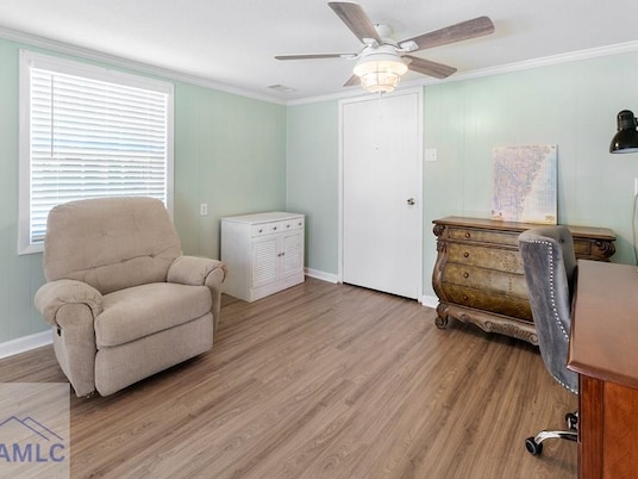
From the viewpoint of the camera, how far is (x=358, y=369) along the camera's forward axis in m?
2.42

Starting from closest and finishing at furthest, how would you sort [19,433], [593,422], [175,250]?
[593,422] → [19,433] → [175,250]

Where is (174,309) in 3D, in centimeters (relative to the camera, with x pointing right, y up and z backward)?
(-90, -44, -233)

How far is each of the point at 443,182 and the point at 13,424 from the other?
11.3 ft

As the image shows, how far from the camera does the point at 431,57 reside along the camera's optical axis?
280 centimetres

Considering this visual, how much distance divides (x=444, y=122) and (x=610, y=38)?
4.31 feet

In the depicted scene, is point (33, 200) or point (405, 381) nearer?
point (405, 381)

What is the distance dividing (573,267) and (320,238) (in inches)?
120

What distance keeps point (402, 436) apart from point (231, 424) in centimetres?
88

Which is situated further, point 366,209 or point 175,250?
point 366,209

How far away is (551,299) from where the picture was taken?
1.34m

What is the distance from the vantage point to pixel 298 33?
243 centimetres

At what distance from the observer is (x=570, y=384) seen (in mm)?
1374

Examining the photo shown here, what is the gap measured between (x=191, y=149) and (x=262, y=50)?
4.42ft

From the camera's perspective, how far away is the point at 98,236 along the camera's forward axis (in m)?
2.64

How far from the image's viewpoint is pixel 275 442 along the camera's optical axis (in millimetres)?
1774

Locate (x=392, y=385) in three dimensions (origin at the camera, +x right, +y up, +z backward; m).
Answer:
(0.46, -0.91, -2.23)

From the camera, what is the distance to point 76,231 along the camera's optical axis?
2.55m

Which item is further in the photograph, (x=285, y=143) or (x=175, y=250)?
(x=285, y=143)

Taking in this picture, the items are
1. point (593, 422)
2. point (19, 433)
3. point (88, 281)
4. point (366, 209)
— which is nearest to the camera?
point (593, 422)

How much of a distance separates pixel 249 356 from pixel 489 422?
1.60m

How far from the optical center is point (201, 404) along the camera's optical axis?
209 centimetres

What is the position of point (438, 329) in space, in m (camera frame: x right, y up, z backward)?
(1.03, -0.77, -3.04)
